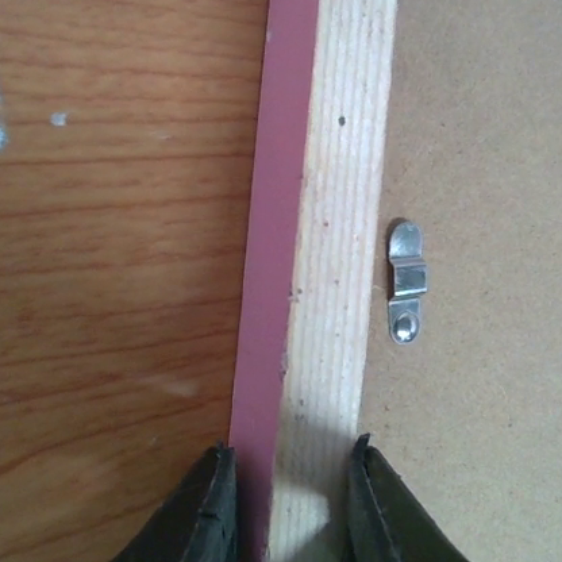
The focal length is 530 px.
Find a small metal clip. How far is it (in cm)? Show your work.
Location: (404, 241)
Opposite edges: (407, 222), (407, 342)
Apparent size = 342 − 222 = 120 px
Physical size ≈ 2.5 cm
Depth = focal length × physical size ÷ apparent size = 530 × 2.5 ÷ 120 = 11.0 cm
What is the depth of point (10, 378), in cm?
8.2
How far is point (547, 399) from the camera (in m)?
0.134
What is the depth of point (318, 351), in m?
0.085
